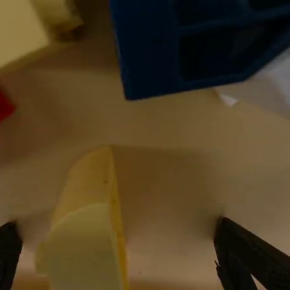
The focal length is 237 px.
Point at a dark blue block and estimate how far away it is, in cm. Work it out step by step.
Pixel: (159, 54)
Endpoints: (118, 49), (289, 49)
Span in pixels = 289 - 118 = 171 px
Physical span ~ 2.5 cm
Depth = focal length * physical span / span in pixels = 237 * 2.5 / 171 = 3.5 cm
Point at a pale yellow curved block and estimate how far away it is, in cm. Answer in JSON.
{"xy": [87, 242], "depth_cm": 5.5}
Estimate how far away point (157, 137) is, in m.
0.08
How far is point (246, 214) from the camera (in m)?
0.09
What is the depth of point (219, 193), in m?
0.09
